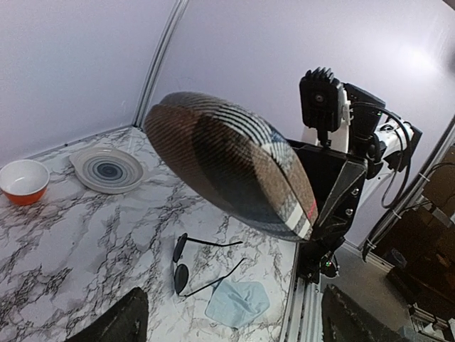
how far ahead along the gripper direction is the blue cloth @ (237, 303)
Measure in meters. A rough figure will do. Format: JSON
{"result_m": 0.22}
